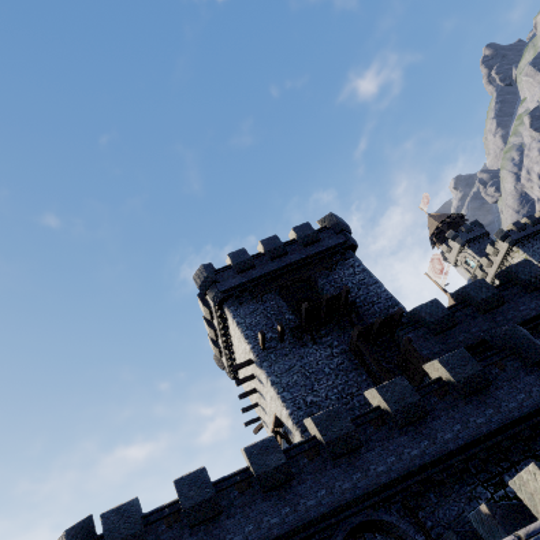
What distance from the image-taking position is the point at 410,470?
53.1ft

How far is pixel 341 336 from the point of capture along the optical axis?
88.1 ft

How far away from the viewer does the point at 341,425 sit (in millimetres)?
17047

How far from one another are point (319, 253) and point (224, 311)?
7.66 meters

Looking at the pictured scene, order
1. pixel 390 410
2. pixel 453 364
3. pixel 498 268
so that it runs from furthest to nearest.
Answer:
1. pixel 498 268
2. pixel 453 364
3. pixel 390 410

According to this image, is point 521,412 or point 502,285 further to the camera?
point 502,285

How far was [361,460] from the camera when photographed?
1656 cm

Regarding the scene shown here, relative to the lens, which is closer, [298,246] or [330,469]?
[330,469]

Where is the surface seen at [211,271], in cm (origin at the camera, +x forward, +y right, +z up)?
(3038, -418, -28)

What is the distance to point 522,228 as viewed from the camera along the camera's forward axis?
2809 inches

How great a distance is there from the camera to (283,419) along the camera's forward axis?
80.8 feet

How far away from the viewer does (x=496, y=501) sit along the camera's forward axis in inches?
626

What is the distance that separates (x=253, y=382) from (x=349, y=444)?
533 inches

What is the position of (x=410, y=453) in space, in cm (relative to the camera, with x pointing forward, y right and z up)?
(1673, 537, -714)

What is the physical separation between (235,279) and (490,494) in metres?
19.0

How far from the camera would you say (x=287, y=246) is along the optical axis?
105 ft

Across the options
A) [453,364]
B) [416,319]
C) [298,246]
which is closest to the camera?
[453,364]

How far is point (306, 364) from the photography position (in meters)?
25.6

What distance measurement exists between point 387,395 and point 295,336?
9.37m

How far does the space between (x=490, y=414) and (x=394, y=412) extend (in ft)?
12.3

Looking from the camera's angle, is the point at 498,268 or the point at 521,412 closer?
the point at 521,412

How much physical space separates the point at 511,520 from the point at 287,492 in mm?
7402

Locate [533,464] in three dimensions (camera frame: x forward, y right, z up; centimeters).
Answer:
(928, 542, -409)
